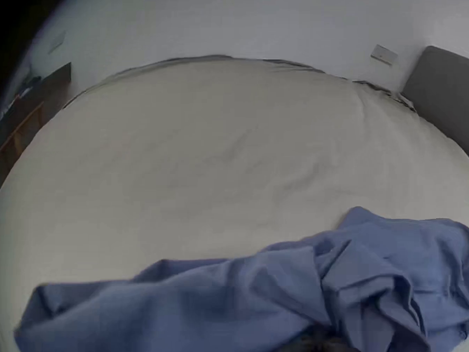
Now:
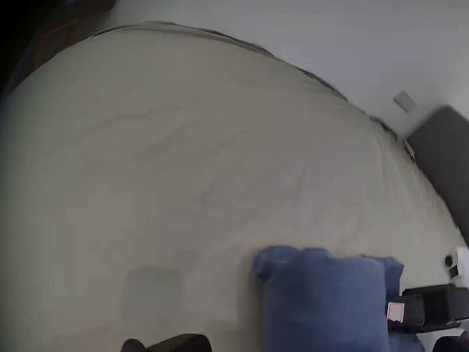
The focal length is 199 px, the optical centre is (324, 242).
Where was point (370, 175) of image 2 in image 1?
[339, 122]
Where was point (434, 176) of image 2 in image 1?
[440, 120]
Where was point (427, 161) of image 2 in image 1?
[428, 108]
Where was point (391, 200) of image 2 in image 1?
[370, 140]
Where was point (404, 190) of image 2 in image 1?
[394, 132]
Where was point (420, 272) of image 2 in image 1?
[415, 206]
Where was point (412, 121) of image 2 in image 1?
[399, 73]
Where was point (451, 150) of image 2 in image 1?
[448, 89]
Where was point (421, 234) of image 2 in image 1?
[420, 169]
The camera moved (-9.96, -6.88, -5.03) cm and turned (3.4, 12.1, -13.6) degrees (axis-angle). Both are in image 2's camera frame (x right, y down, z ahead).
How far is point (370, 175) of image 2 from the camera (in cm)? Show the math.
Match in image 1: (339, 122)
Lens distortion: too large to triangulate
Depth by eye ≈ 44.3 cm
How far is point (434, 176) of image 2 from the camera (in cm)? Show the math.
Match in image 1: (440, 120)
Lens distortion: too large to triangulate
Depth by eye ≈ 109.6 cm
